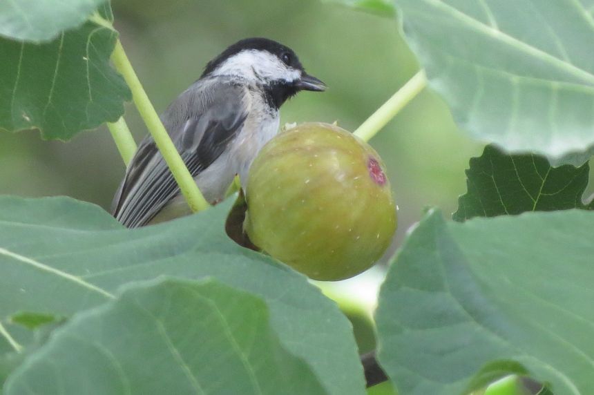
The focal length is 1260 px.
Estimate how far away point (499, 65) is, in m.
0.288
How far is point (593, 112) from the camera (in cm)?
28.9
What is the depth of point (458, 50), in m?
0.285
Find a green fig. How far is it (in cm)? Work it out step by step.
Position in the image: (320, 201)
Edge pixels: (273, 138), (367, 268)
Size in pixels = √((367 - 273)² + (268 - 138)²) = 160 px
Real size ≈ 4.4 cm
Depth = focal length × real size / size in pixels = 1260 × 4.4 / 160 = 34.6 cm
